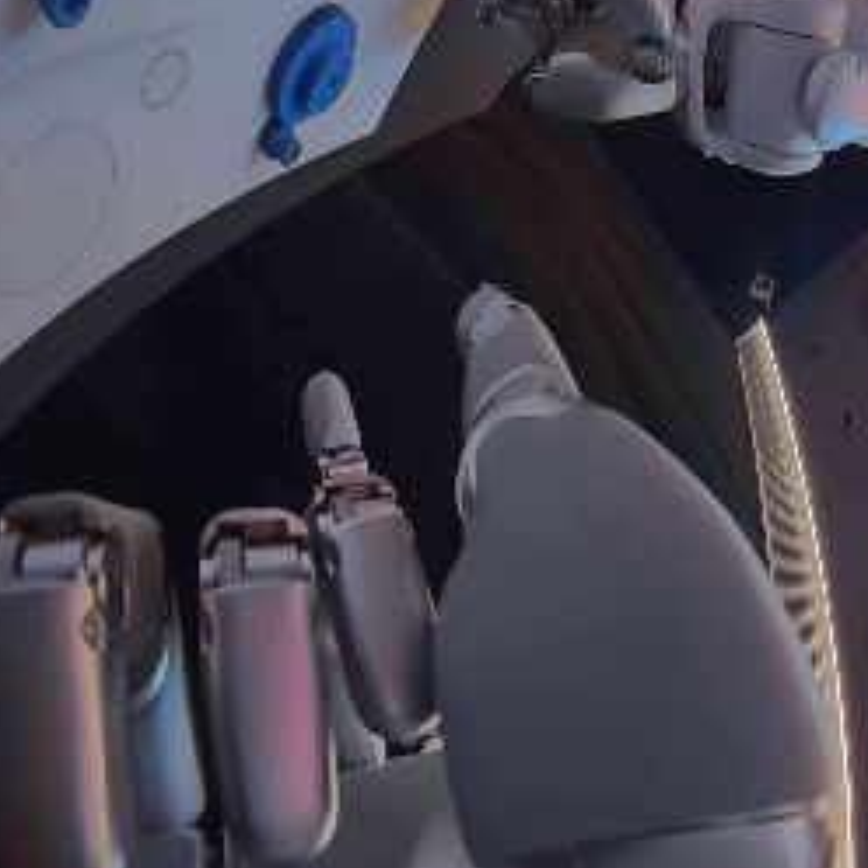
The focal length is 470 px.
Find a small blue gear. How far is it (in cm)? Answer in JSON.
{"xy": [316, 64], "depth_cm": 20.4}
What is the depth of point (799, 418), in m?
2.01
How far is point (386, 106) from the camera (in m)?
0.38
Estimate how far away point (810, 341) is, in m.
2.18
